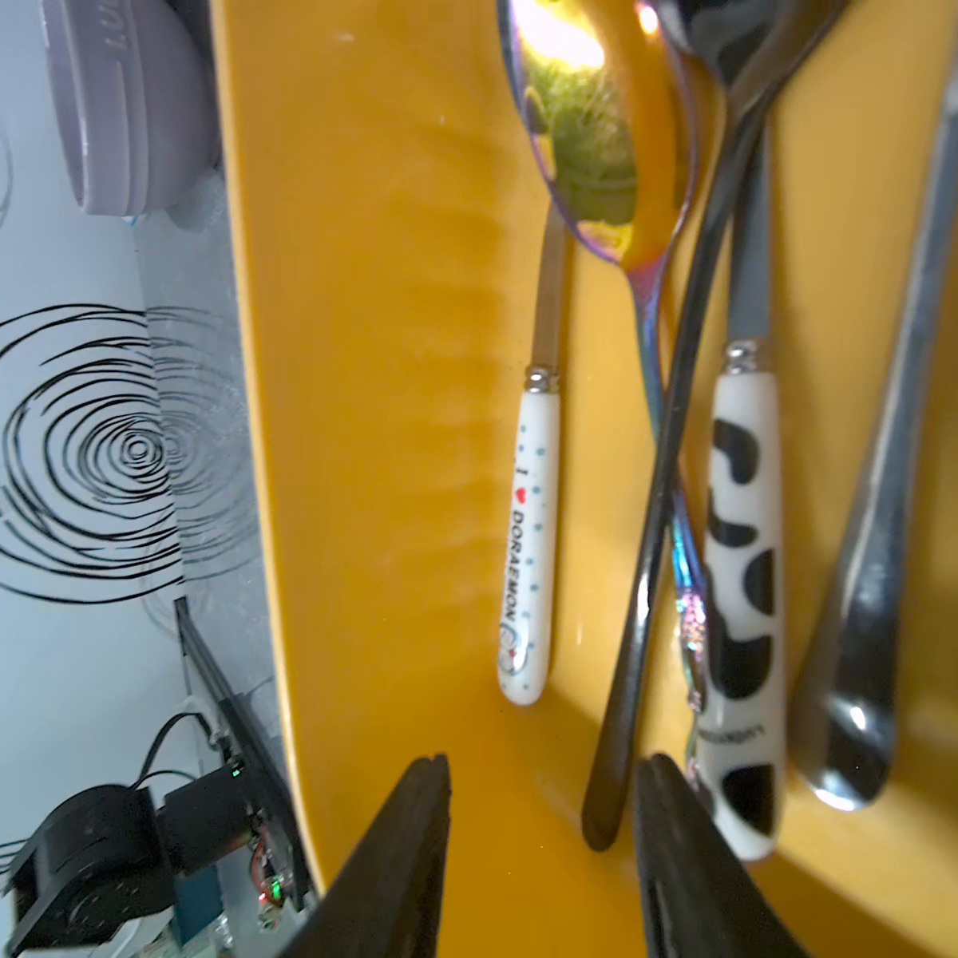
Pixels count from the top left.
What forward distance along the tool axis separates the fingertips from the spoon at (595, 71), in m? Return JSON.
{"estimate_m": 0.042}
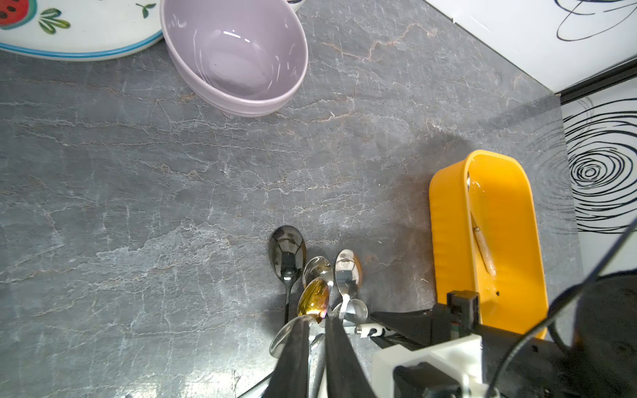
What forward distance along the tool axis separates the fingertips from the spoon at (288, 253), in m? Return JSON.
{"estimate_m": 0.121}
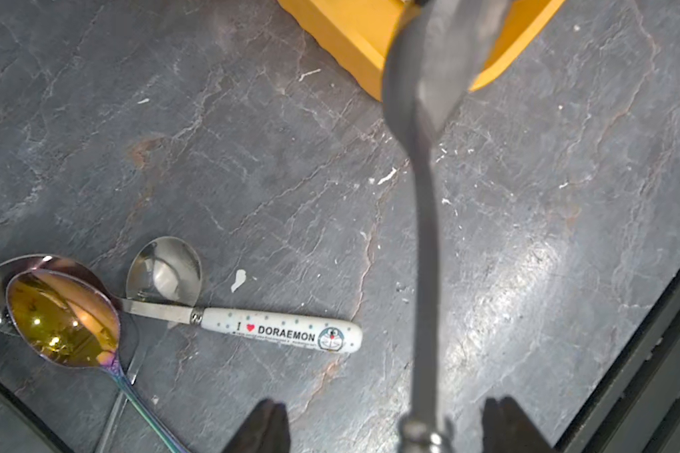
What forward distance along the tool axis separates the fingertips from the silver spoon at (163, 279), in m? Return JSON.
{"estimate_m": 0.110}
